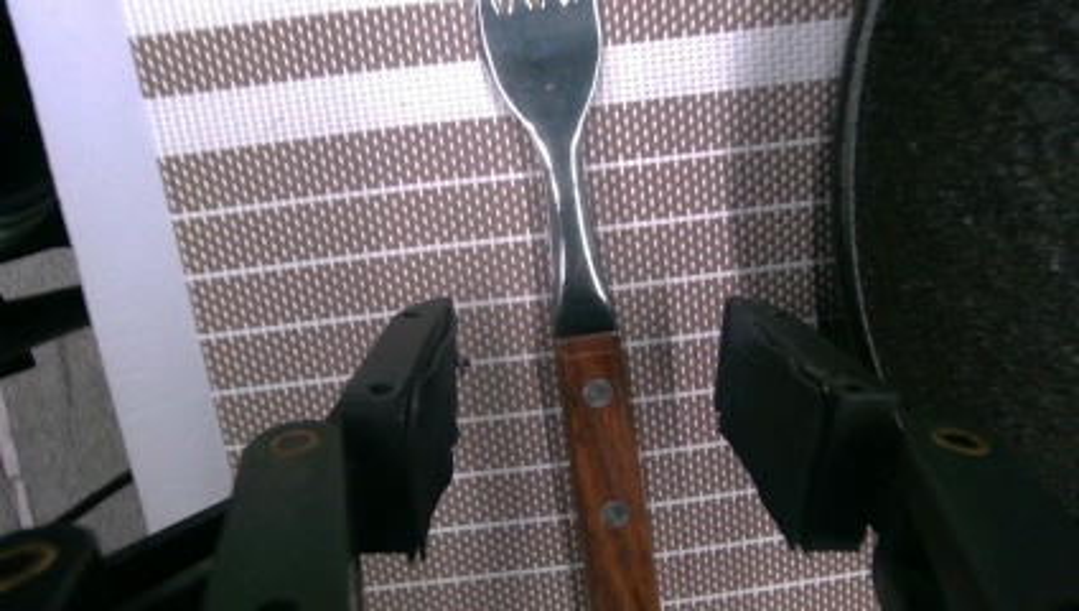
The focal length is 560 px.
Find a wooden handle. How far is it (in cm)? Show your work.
Position in the image: (604, 464)
Endpoints: (572, 479), (640, 470)
Size in the image = sqrt((640 - 572)^2 + (479 - 470)^2) = 69 px
Real size: about 1.4 cm
Depth = focal length * real size / size in the image = 560 * 1.4 / 69 = 11.4 cm
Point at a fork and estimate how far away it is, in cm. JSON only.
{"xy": [540, 44], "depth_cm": 10.6}
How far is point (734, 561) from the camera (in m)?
0.130
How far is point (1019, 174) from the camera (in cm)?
10.5
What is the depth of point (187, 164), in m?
0.111
